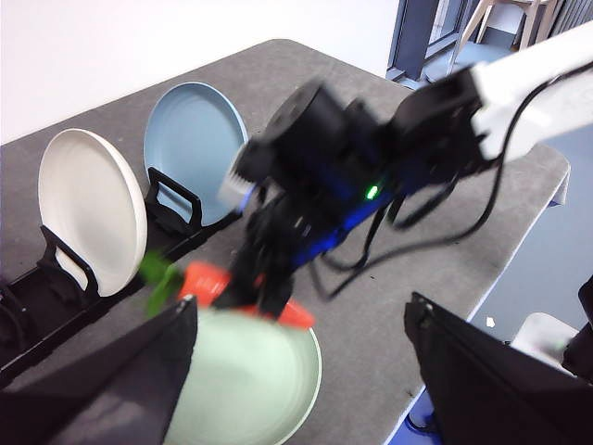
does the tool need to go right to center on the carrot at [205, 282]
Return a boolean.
False
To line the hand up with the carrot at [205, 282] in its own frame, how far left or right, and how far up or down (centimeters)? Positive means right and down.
(-8.6, 10.7)
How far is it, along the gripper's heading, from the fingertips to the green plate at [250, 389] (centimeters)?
25.6
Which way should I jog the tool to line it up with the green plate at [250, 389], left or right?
left
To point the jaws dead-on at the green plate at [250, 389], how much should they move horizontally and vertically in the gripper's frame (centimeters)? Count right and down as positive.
(-5.8, 26.3)
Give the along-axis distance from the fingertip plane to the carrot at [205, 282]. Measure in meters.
0.214
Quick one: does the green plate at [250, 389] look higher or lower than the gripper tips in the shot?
Lower
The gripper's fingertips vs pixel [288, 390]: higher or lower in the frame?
Higher
